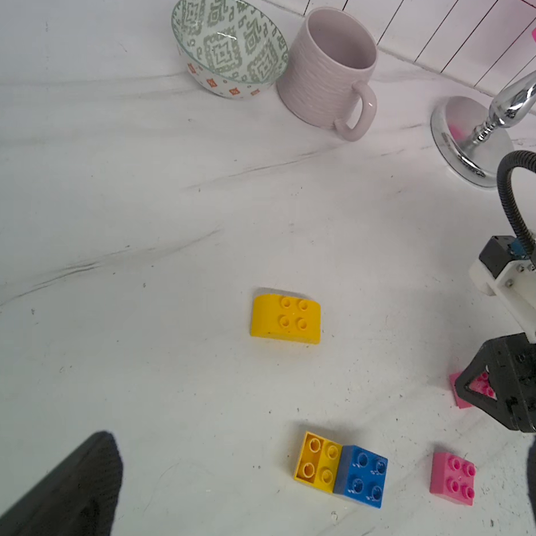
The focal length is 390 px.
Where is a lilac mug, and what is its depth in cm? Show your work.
Location: (316, 105)
Opposite edges: (290, 52), (367, 85)
Size in pixels = √((367 − 290)² + (85 − 52)²) = 84 px
Real size ≈ 8.8 cm
Depth = focal length × real size ÷ size in pixels = 390 × 8.8 ÷ 84 = 40.9 cm
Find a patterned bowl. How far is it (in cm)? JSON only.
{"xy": [232, 47], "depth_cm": 42.1}
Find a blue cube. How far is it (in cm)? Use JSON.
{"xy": [362, 467], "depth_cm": 28.2}
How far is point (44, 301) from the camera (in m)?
0.27
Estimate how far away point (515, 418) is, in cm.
29.7
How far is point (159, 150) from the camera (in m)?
0.36
